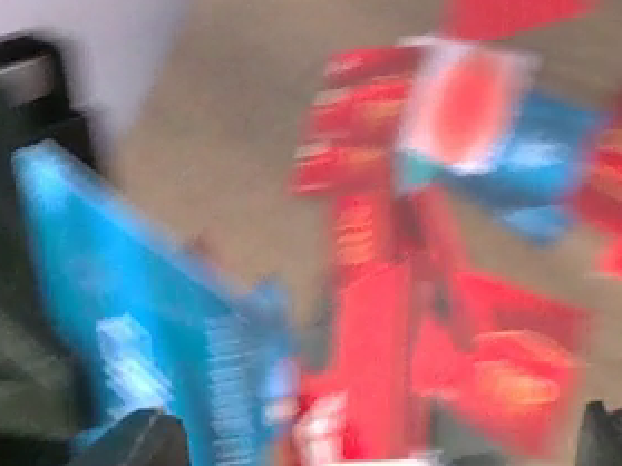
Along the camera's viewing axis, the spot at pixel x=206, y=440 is 123 millimetres out.
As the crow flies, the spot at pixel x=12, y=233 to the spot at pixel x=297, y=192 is 315 millimetres.
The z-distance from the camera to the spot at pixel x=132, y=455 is 87 millimetres.
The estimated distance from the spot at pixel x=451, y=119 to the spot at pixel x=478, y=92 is 18 millimetres.
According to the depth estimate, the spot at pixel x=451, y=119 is 382 millimetres from the camera.
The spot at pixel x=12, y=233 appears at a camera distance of 163 millimetres.
